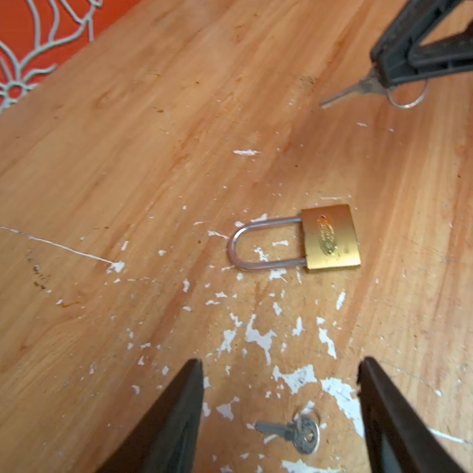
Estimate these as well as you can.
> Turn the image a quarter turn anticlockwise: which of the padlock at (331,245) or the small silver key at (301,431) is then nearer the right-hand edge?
the small silver key
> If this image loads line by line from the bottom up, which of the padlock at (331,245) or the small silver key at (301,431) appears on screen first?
the small silver key
